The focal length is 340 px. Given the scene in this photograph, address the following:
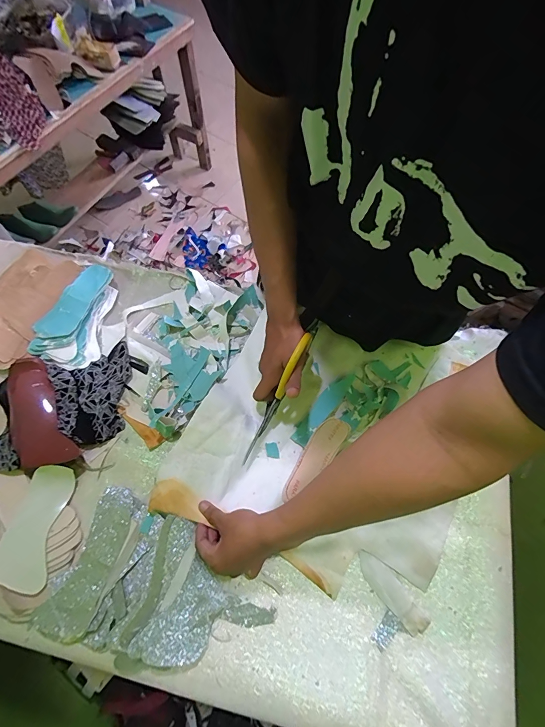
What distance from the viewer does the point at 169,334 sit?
633 mm

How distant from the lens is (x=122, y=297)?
658 millimetres

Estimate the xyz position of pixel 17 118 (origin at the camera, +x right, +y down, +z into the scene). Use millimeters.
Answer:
(-741, -711, 998)

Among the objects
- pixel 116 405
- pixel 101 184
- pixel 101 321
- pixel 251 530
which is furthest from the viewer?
pixel 101 184

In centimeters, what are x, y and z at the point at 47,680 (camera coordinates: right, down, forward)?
(-60.0, 84.6, 91.8)

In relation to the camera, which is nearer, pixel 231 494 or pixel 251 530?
pixel 251 530

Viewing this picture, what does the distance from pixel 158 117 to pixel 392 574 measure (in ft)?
5.781

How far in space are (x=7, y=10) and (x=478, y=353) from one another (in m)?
1.781

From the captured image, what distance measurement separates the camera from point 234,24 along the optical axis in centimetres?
29.0

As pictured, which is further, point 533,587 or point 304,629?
point 533,587

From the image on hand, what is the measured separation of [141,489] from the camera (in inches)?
20.54

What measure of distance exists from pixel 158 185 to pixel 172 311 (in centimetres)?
150.5

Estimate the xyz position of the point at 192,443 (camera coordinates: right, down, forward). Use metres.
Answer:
(-0.122, 0.122, 0.521)

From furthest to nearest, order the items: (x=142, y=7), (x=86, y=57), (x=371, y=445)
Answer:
(x=142, y=7) → (x=86, y=57) → (x=371, y=445)

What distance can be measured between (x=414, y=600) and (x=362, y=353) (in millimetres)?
368

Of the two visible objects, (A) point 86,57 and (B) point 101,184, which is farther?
(B) point 101,184

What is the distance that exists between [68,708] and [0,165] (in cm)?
149.0

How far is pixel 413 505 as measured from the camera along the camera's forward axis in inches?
11.41

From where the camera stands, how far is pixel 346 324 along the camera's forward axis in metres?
0.527

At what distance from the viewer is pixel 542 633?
2.194 ft

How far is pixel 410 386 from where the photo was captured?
58.9cm

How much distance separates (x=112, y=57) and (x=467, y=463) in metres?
1.534

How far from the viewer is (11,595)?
1.489 ft
